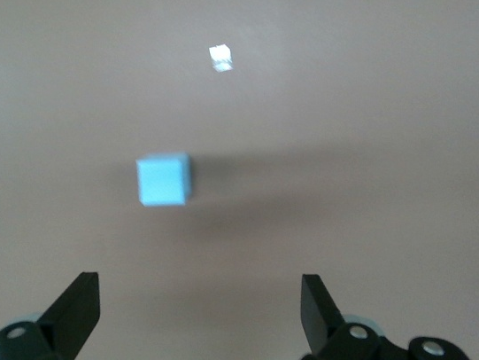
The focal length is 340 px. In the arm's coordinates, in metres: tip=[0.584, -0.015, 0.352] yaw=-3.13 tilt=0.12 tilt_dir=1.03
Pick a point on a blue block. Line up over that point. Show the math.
Blue block: at (164, 173)
Where the gripper would land: (231, 147)
Offset right in the image ≈ -0.090 m
Offset up in the image ≈ -0.025 m
Image right, in the arm's axes = (cos(yaw), sin(yaw)) = (cos(-3.13), sin(-3.13)) = (-1.000, -0.012)
Image up, in the arm's axes = (-sin(yaw), cos(yaw)) = (0.012, -1.000)
Move = offset right × image right + offset up × image up = -0.090 × (-1.000, -0.012) + (-0.025) × (0.012, -1.000) = (0.090, 0.026) m
Target = tip + move = (0.584, -0.015) + (0.090, 0.026) = (0.674, 0.011) m
Distance to move = √(0.090² + 0.026²) = 0.094 m
Lined up already (within 0.02 m)? 0.094 ≥ 0.02, so no
